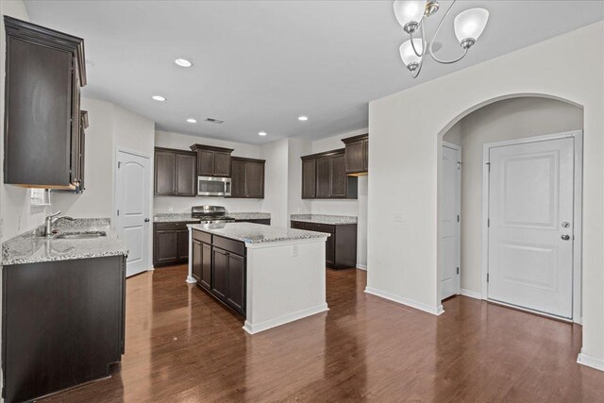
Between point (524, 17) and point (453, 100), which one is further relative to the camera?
point (453, 100)

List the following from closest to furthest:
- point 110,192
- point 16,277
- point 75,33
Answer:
point 16,277 → point 75,33 → point 110,192

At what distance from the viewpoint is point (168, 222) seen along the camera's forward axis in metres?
5.62

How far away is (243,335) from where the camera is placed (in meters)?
2.77

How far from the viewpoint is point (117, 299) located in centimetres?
213

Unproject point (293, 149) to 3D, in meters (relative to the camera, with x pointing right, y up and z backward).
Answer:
(-0.21, 1.22, -6.74)

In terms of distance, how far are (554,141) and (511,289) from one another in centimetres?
184

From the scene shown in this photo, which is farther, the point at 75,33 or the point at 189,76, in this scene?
the point at 189,76

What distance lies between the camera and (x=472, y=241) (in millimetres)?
4000

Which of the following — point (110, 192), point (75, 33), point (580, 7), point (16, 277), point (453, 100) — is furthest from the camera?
point (110, 192)

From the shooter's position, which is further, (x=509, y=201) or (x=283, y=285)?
(x=509, y=201)

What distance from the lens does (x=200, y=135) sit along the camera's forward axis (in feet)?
21.3

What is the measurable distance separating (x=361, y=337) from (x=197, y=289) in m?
2.55

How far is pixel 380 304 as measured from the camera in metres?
3.66

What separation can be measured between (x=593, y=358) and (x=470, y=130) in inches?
112

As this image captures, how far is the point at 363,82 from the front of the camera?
140 inches

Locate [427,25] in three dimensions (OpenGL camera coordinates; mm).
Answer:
(1061, 1486, -2408)

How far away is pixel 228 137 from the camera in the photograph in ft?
21.9

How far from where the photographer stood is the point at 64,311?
1.95m

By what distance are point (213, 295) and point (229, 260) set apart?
813 mm

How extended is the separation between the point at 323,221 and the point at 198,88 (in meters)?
3.60

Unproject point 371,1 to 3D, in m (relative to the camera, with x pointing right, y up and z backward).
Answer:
(0.51, 1.48, -2.11)

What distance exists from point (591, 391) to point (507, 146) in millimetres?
2679
